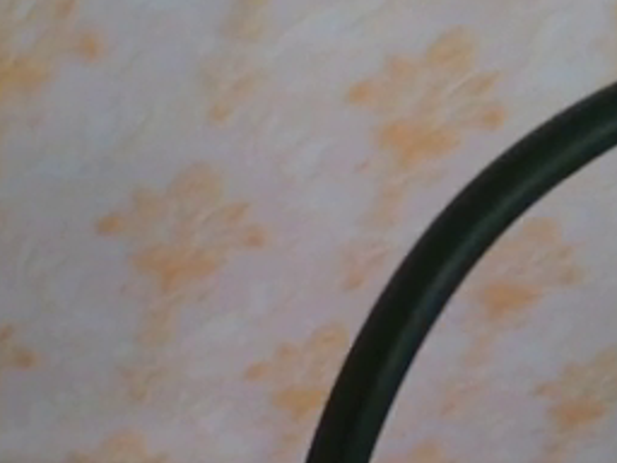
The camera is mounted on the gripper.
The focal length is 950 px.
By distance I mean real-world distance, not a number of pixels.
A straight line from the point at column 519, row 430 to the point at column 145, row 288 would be 20.5 cm long.
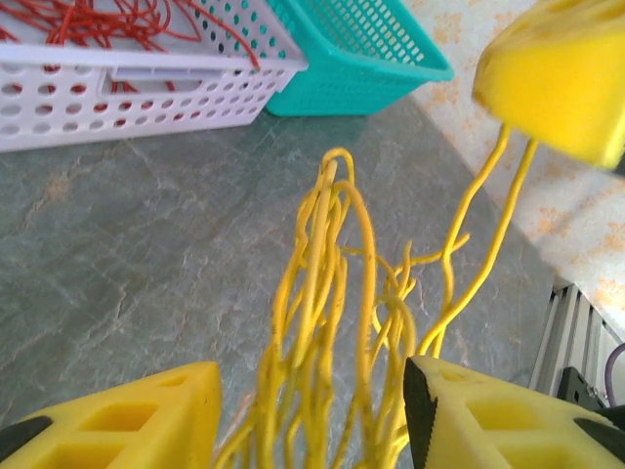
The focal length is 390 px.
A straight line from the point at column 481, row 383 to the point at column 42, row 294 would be 20.6 cm long.
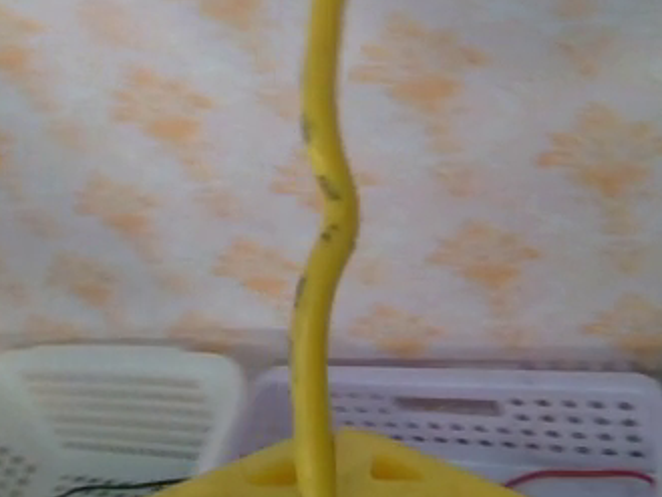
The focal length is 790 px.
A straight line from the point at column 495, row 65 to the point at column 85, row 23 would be 19.9 cm long.
